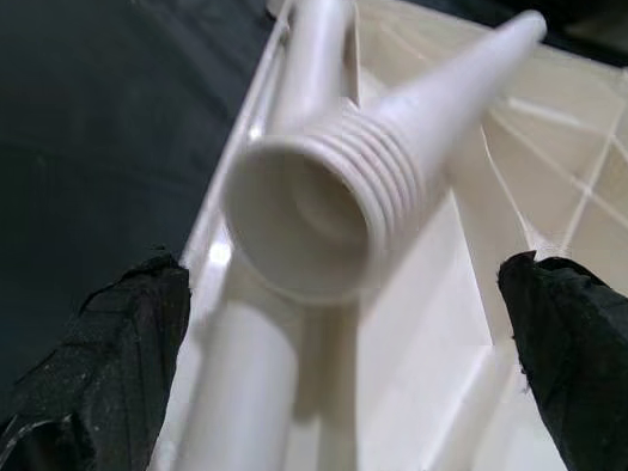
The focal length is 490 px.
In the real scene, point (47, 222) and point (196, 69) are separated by 16.8 centimetres, point to point.
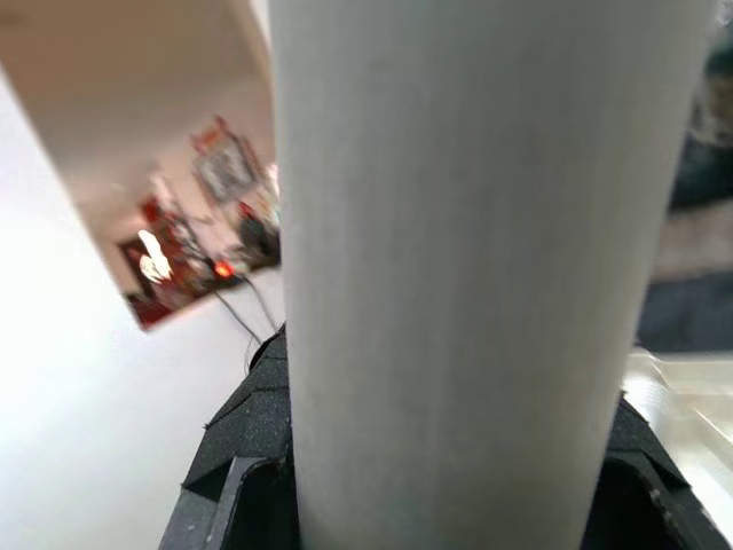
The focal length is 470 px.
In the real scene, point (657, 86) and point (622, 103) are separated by 0.4 centimetres, point to point.
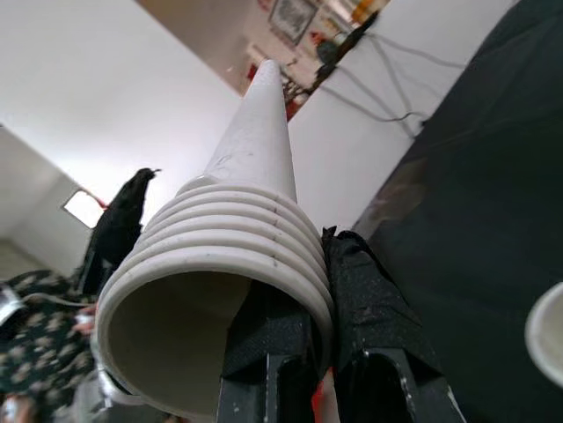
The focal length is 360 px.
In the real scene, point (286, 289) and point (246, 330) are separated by 1.0 centimetres, point to point.
